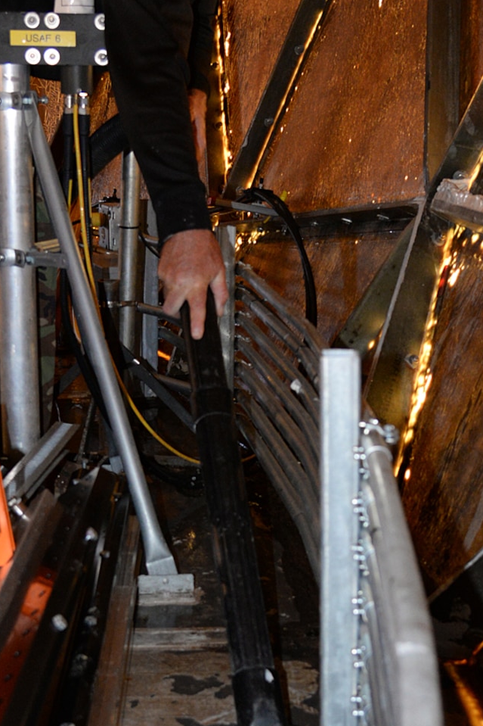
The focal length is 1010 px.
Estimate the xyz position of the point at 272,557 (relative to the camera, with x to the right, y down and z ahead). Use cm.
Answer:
(8, 49, 250)

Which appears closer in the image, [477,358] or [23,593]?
[23,593]

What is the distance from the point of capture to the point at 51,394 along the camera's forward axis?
2.80 meters

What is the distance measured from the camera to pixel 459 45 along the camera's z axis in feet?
8.99

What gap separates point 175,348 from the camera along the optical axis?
4136 mm

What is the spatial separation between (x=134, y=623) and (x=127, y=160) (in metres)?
1.86

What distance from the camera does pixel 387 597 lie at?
88 centimetres

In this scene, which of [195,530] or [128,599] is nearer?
[128,599]

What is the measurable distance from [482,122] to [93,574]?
4.63 feet

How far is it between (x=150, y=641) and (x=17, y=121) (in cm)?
111

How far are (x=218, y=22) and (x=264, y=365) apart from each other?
8.46 ft

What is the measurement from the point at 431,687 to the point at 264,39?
3.75 m

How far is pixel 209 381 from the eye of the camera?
2084 millimetres

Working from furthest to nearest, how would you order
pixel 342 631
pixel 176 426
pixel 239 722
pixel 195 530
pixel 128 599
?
1. pixel 176 426
2. pixel 195 530
3. pixel 128 599
4. pixel 239 722
5. pixel 342 631

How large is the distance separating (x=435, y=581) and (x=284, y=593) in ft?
1.55

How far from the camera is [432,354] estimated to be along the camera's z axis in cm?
243

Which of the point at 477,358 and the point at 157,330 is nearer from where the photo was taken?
the point at 477,358

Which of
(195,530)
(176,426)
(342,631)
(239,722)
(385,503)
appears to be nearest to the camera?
(385,503)

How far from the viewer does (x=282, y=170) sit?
3869mm

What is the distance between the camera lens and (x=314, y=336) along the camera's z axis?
191 centimetres

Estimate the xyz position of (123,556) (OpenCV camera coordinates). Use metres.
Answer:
(-0.27, 0.44, 2.29)

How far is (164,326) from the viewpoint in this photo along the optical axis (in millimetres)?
3916

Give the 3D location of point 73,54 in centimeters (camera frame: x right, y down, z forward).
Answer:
(-34, -61, 208)
